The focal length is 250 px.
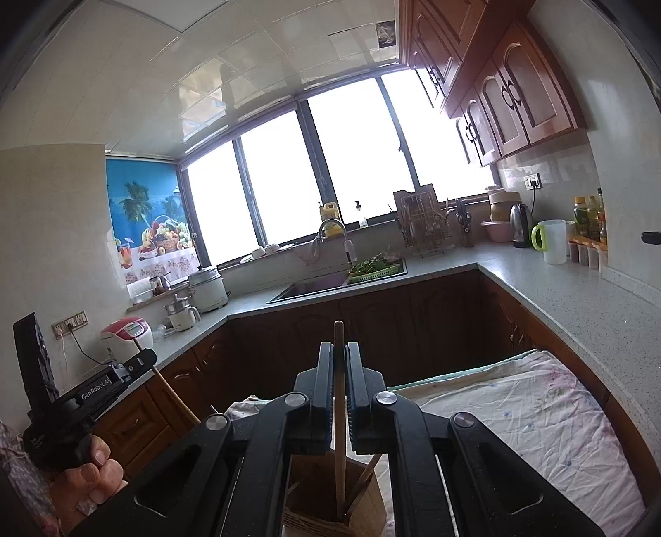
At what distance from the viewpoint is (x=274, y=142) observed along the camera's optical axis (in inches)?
73.62

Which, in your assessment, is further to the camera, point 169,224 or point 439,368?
point 169,224

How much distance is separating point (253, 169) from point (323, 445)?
2285mm

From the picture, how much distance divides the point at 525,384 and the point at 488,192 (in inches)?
61.02

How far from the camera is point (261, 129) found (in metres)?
1.862

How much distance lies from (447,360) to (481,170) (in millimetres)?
1388

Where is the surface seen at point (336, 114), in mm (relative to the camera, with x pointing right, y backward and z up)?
(6, -1699, 1339)

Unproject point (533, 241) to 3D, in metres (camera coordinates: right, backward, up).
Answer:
(0.739, -0.735, 0.158)

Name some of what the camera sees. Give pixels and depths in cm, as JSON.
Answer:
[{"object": "holder", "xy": [314, 495], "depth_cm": 20.2}, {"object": "cloth-covered worktop", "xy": [537, 413], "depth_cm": 28.9}]

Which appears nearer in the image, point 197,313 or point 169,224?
point 197,313

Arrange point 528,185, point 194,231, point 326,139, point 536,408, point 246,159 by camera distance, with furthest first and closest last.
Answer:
point 194,231
point 246,159
point 326,139
point 528,185
point 536,408

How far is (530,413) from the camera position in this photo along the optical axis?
29.8cm

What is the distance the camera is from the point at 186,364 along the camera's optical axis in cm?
107.4

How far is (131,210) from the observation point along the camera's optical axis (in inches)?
57.20

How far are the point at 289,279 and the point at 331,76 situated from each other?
1.687 m

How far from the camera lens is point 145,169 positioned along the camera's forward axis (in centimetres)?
159.0

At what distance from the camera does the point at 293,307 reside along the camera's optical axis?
1.333m

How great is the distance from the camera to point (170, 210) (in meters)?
1.887
